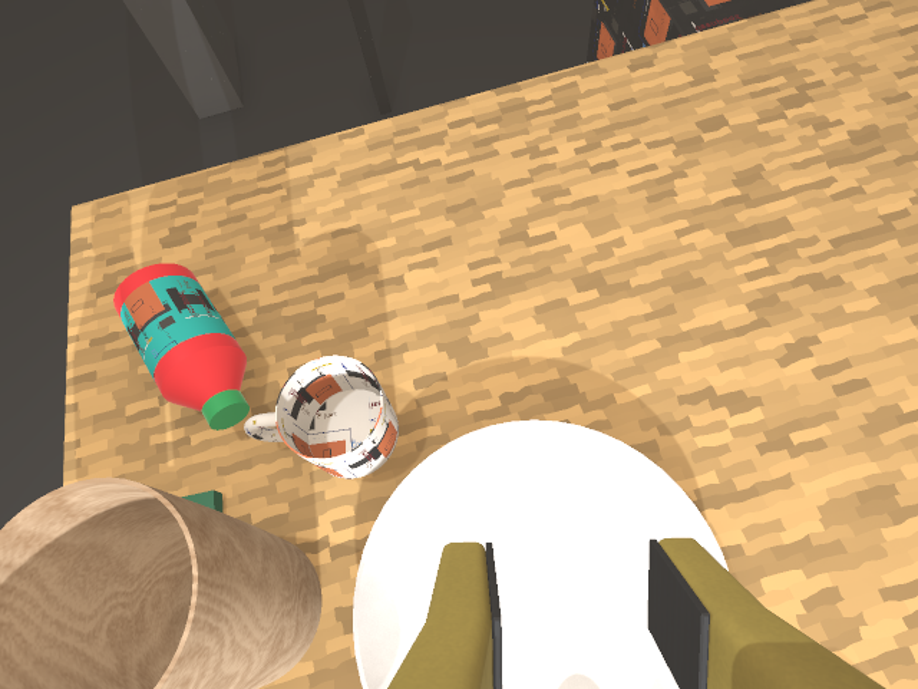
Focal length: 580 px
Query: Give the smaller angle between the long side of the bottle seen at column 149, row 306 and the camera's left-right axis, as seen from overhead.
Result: 53°.
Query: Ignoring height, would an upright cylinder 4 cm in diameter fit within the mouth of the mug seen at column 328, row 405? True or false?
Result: True.
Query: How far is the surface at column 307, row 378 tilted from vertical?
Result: 1°.
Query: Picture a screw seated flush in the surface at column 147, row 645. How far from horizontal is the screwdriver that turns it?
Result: 3°.
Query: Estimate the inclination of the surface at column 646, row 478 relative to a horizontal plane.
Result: 33°.
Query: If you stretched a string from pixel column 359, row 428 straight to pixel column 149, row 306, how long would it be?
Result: 18 cm.
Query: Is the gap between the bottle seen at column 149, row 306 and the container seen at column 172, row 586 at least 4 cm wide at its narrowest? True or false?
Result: True.
